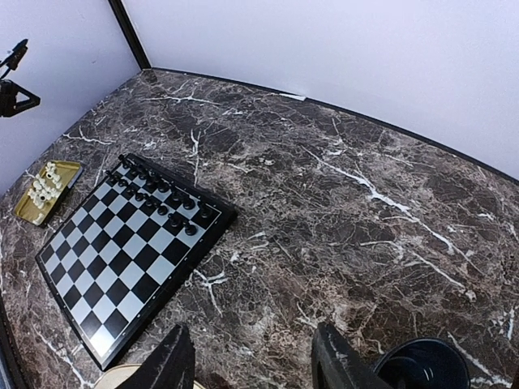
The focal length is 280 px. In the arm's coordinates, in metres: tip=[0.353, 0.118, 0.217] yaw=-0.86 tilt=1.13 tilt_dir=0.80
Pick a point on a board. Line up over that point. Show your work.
Board: pixel (117, 258)
Going straight down, the gripper lands at: (290, 366)
Offset right in the image ≈ -0.236 m
Offset up in the image ≈ 0.137 m
Image right, in the arm's axes = (cos(yaw), sin(yaw)) = (cos(-0.86), sin(-0.86)) = (0.652, -0.758)
Image up, in the arm's axes = (-sin(yaw), cos(yaw)) = (0.758, 0.652)
Move = offset right · image right + offset up · image up = -0.236 · (0.652, -0.758) + 0.137 · (0.758, 0.652) = (-0.050, 0.268) m
Goal = tip + move = (0.353, 0.118) + (-0.050, 0.268) = (0.303, 0.386) m
Length of the move = √((-0.050)² + 0.268²) = 0.273 m
Lined up to begin with (within 0.02 m)? 0.273 ≥ 0.02, so no
